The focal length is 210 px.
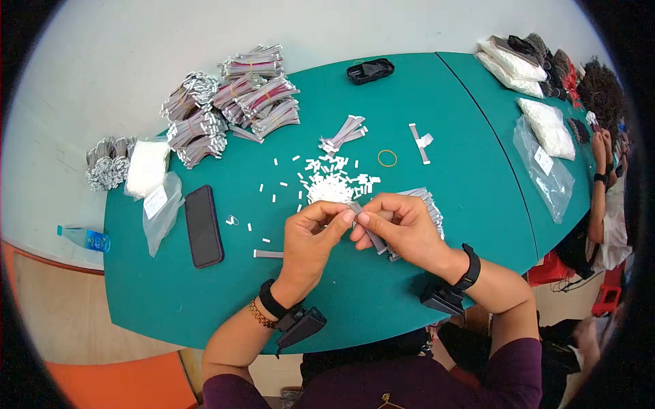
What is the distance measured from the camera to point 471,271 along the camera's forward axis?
20.3 centimetres

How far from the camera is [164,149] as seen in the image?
39.6cm

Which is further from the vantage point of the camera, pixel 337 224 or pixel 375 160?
pixel 375 160

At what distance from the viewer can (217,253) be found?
1.118 feet

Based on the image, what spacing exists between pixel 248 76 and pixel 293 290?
13.53 inches

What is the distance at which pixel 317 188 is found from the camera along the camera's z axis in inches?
13.82

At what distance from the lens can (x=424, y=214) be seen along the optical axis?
0.214 meters

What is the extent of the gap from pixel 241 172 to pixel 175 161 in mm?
231

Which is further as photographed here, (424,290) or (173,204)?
(173,204)

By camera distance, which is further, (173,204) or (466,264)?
(173,204)

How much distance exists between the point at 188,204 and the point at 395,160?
42.0 cm

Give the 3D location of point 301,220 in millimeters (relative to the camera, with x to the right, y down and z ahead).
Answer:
(-21, 25, 248)

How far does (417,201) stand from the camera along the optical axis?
0.217m

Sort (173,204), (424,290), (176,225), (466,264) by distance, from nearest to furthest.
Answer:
1. (466,264)
2. (424,290)
3. (173,204)
4. (176,225)

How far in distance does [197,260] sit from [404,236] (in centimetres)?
36.3

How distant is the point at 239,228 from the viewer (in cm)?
36.0

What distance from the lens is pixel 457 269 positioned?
206 millimetres

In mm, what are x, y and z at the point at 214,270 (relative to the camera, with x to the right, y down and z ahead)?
(-194, 131, 335)

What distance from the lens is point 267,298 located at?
24.2 centimetres

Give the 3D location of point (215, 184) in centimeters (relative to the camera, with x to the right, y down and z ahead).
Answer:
(-21.6, -3.1, 39.7)

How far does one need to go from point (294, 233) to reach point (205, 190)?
0.253 meters

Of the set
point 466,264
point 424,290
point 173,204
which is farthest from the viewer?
point 173,204

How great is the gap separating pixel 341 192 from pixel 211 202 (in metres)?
0.252
